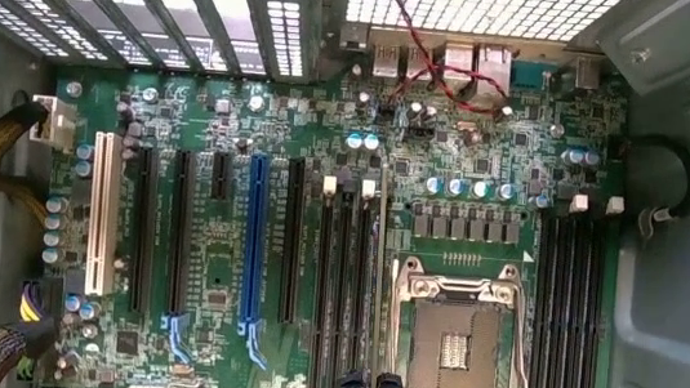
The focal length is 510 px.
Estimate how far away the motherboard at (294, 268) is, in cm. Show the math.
Real size ≈ 31.8 cm
Opposite edges: (46, 273), (614, 262)
Size in the image = √((614 - 46)² + (273 - 262)²) = 568 px
Depth = focal length · real size / size in the image = 510 · 31.8 / 568 = 28.6 cm
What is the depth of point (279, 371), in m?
0.282
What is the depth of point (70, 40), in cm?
24.0
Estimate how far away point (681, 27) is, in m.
0.192
